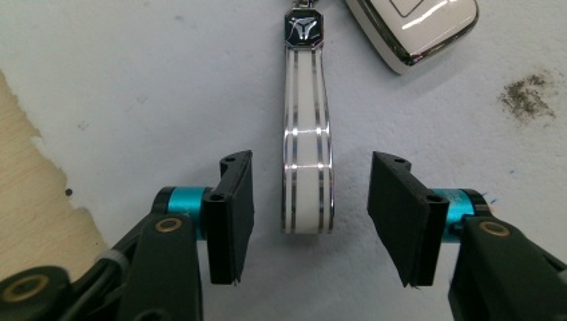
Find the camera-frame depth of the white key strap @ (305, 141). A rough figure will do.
roughly 0.10 metres
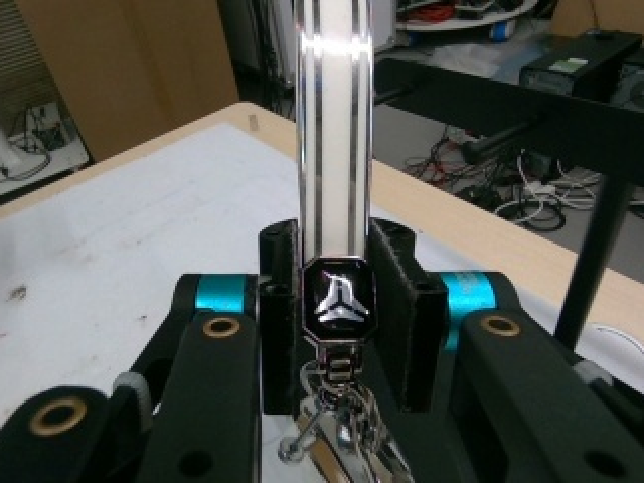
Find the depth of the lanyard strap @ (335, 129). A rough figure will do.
roughly 0.09 metres
